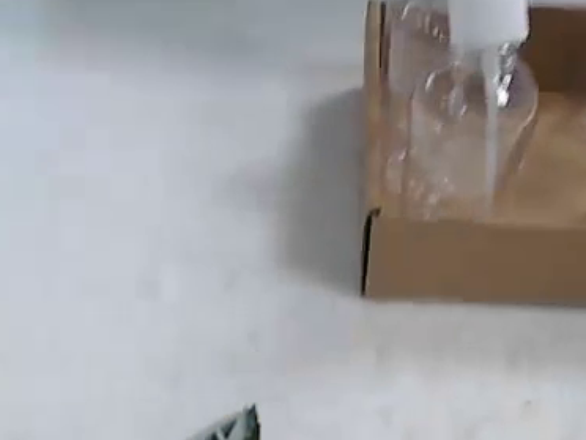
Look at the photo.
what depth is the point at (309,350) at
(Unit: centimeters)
Roughly 28.9 centimeters from the viewpoint.
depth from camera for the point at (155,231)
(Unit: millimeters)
Roughly 347 millimeters from the viewpoint.
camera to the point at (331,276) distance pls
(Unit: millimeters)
Roughly 319 millimeters from the viewpoint.
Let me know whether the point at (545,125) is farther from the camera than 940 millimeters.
no
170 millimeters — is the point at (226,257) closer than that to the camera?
no
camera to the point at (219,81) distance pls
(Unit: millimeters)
About 445 millimeters from the camera.
